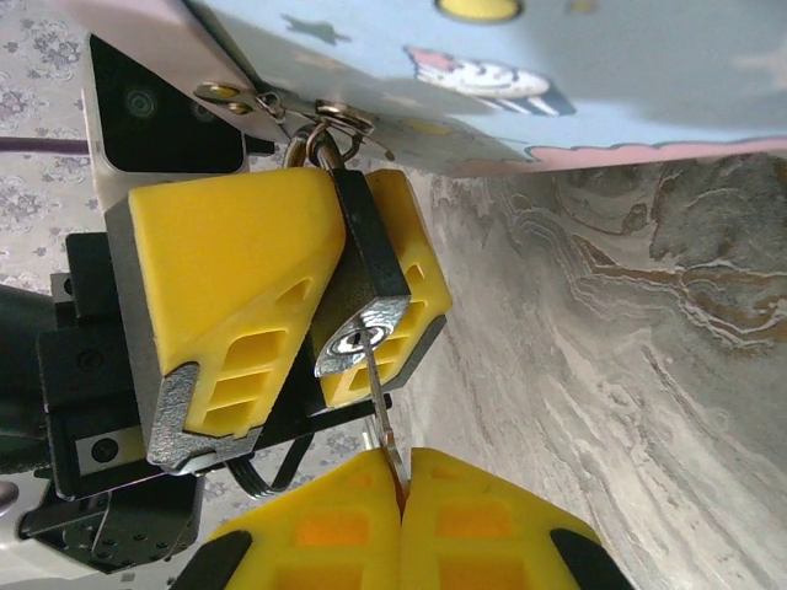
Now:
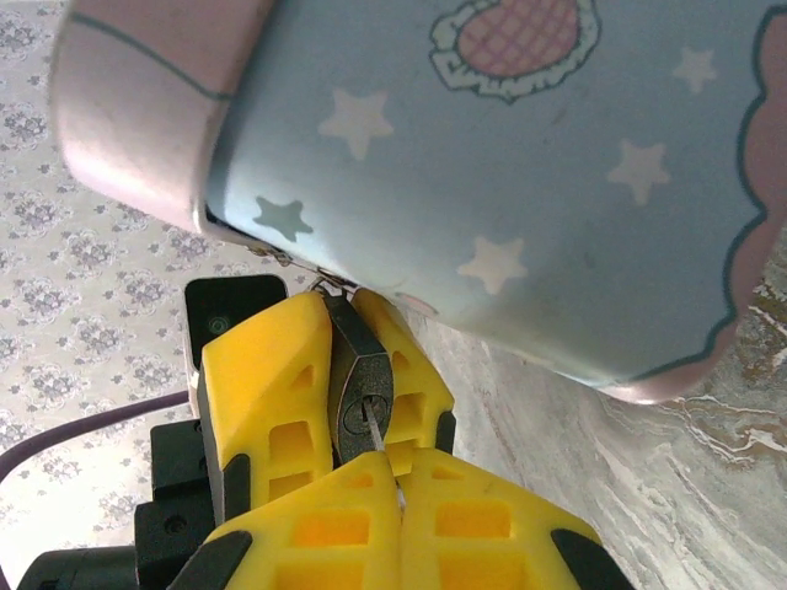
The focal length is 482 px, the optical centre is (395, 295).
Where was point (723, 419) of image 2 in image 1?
[738, 291]
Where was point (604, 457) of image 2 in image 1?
[561, 350]
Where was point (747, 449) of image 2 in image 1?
[765, 329]
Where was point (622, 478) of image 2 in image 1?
[580, 374]
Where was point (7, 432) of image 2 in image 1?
out of view
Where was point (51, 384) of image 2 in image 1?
out of view
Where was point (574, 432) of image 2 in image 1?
[530, 322]
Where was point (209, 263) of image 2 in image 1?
hidden
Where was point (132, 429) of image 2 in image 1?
hidden
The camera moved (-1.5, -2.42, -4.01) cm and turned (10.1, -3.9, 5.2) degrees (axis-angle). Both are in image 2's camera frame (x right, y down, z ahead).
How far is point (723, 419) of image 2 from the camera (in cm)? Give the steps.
Same point in image 1: (738, 291)
Lens distortion: small
Corrected for the turn = (738, 291) rotated by (-10.1, 3.9, -5.2) degrees = (795, 344)
Disparity in y = 344 - 419 = -75 px
Pixels from centre = 344 - 295 = 49 px
Depth = (focal length * move down - pixels from centre * move ahead) / disparity = (482 * (-2.42) - 49 * (-4.01)) / (-75) = (-1166.44 - (-196.49)) / (-75) = -969.95 / (-75) = 12.9 cm
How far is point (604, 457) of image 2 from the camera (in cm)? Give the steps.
Same point in image 1: (561, 350)
Lens distortion: small
Corrected for the turn = (561, 350) rotated by (-10.1, 3.9, -5.2) degrees = (614, 423)
Disparity in y = 423 - 457 = -34 px
Pixels from centre = 423 - 295 = 128 px
Depth = (focal length * move down - pixels from centre * move ahead) / disparity = (482 * (-2.42) - 128 * (-4.01)) / (-34) = (-1166.44 - (-513.28)) / (-34) = -653.16 / (-34) = 19.2 cm
